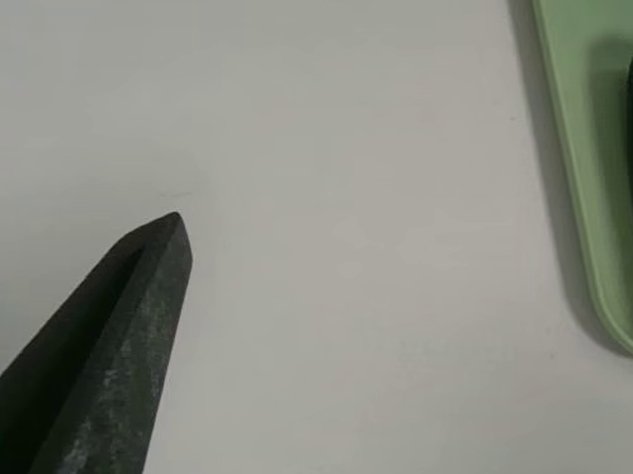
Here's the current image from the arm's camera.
What's the distance from my viewpoint to the spot at (232, 385)?
A: 30.2 centimetres
B: 15.2 centimetres
Answer: A
What depth would a depth sensor at the camera report for the spot at (518, 81)?
A: 33.6 centimetres
B: 62.5 centimetres
C: 116.3 centimetres
Answer: A
Let me know the depth of the spot at (155, 205).
A: 16.9 centimetres
B: 31.2 centimetres
Answer: B
